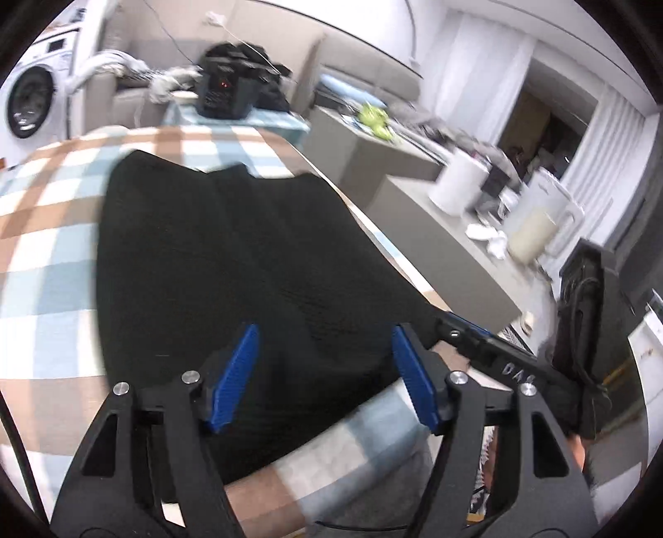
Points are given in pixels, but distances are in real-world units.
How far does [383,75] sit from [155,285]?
144.89 inches

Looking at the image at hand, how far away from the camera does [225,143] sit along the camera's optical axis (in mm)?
546

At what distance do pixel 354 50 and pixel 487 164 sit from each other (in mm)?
2834

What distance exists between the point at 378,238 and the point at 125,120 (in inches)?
64.36

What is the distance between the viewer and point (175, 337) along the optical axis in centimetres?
16.5

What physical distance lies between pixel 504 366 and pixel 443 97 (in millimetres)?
4425

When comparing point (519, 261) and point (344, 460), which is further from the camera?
point (519, 261)

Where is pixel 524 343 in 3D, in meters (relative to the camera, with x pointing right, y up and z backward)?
(1.275, -0.515, -1.195)

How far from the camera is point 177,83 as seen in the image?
1096 mm

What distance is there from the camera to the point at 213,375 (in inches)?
2.79

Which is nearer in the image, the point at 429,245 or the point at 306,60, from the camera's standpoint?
the point at 429,245

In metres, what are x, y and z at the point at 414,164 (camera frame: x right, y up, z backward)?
(0.398, 0.434, -1.021)

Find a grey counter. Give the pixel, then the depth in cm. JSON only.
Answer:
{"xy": [452, 236], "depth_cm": 42.1}

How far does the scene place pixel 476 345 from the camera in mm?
159

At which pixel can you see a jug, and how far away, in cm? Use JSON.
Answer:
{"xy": [539, 232], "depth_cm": 48.4}

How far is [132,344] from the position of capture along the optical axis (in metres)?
0.145

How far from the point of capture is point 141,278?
7.62 inches

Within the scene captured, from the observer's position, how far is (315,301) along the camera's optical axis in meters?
0.250

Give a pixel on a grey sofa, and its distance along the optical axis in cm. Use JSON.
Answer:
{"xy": [137, 93], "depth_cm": 103.2}

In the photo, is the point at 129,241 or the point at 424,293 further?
the point at 424,293
